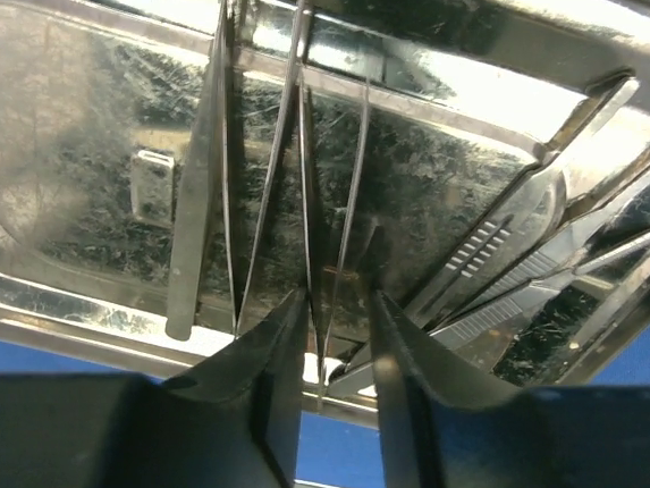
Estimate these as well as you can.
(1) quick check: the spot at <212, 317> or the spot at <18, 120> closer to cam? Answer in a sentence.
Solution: The nearer to the camera, of the spot at <212, 317> and the spot at <18, 120>, is the spot at <18, 120>.
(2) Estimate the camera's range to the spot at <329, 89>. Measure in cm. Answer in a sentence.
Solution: The distance from the camera to the spot at <329, 89> comes out to 10.9 centimeters.
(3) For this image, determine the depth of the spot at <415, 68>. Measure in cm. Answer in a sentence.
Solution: From the look of it, the spot at <415, 68> is 10.4 centimeters from the camera.
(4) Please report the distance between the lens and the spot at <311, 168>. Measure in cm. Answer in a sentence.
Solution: From the look of it, the spot at <311, 168> is 12.3 centimeters from the camera.
